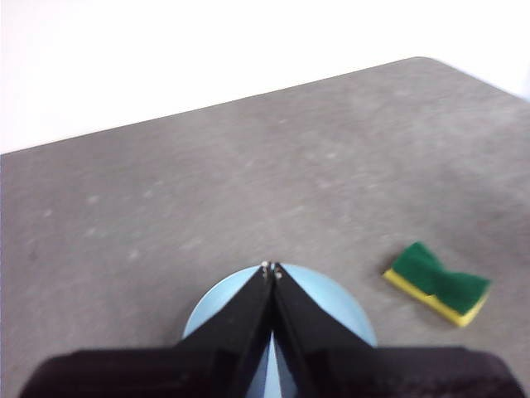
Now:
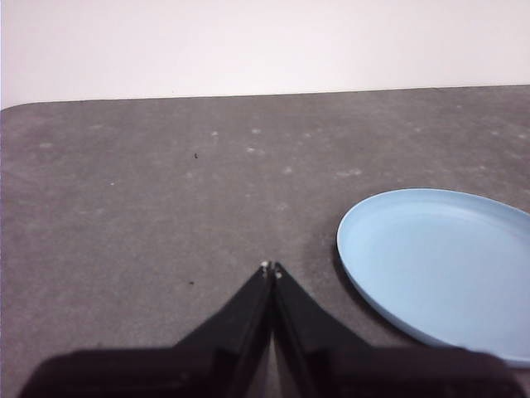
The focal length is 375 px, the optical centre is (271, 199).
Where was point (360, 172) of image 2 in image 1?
[201, 240]
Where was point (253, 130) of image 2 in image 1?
[89, 201]
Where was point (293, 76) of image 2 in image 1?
[120, 111]
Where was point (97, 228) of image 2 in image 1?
out of view
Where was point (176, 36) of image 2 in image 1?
out of view
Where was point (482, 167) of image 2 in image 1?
[300, 208]
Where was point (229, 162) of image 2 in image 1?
[70, 260]
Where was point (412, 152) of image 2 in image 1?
[245, 200]
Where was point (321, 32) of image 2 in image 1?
[139, 65]
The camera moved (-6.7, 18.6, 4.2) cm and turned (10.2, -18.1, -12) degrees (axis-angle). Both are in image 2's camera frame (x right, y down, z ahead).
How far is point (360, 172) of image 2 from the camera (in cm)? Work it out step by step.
In image 1: (201, 240)
Lens distortion: small
Without the rotation = (201, 240) rotated by (-10.2, 18.1, 12) degrees = (305, 305)
Shift in y = 305 - 172 = 133 px
Pixels from centre = 305 - 199 = 106 px
Depth = (focal length · move down - pixels from centre · move ahead) / shift = (375 · 18.6 - 106 · 4.2) / 133 = (6975 - 445.2) / 133 = 6529.8 / 133 = 49.1 cm
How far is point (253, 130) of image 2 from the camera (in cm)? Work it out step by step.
In image 1: (89, 201)
Lens distortion: small
Without the rotation = (89, 201) rotated by (-10.2, 18.1, 12) degrees = (215, 242)
Shift in y = 242 - 130 = 112 px
Pixels from centre = 242 - 199 = 43 px
Depth = (focal length · move down - pixels from centre · move ahead) / shift = (375 · 18.6 - 43 · 4.2) / 112 = (6975 - 180.6) / 112 = 6794.4 / 112 = 60.7 cm
